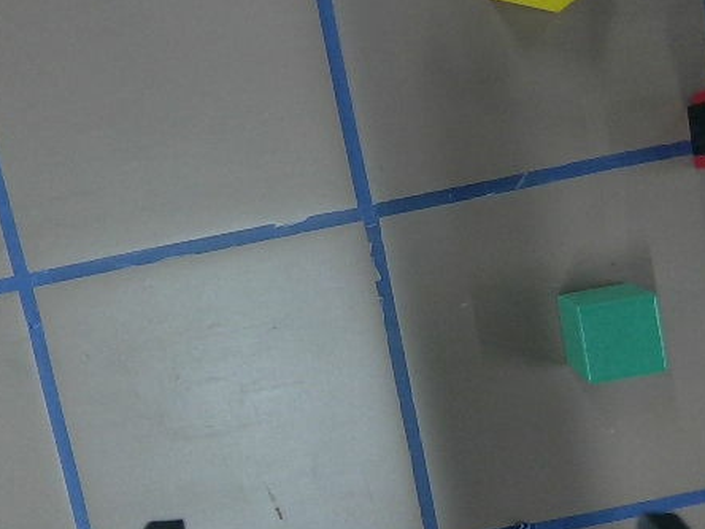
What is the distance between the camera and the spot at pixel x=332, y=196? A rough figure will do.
~0.49 m
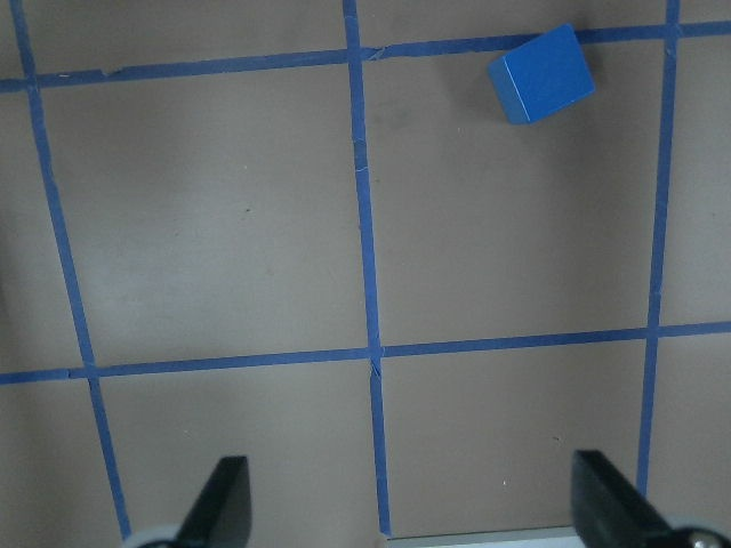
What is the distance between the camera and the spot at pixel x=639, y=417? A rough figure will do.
~0.47 m
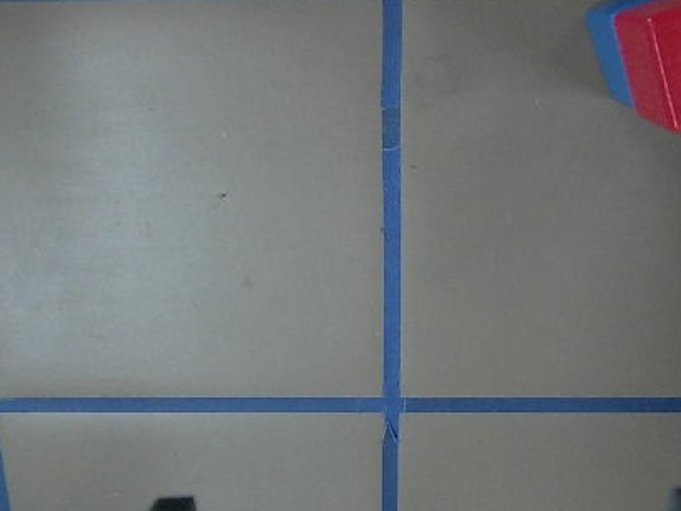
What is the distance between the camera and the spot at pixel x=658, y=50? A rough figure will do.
~0.30 m
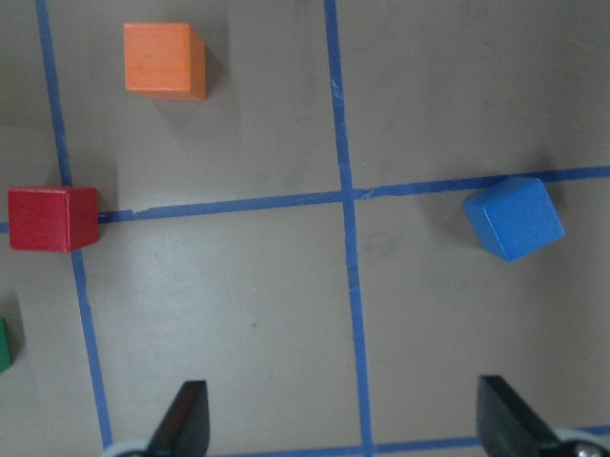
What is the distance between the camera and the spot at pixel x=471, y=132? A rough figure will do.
~0.38 m
